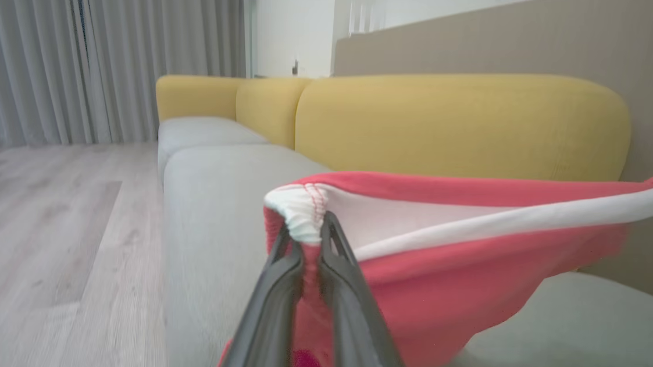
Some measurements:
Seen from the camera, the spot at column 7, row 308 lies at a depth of 27 inches.
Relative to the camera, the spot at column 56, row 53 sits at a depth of 92 inches.
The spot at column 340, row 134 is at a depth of 42 inches.
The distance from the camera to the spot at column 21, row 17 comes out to 84 inches.
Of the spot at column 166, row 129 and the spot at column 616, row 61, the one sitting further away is the spot at column 166, row 129.
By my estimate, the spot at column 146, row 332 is 27 inches from the camera.
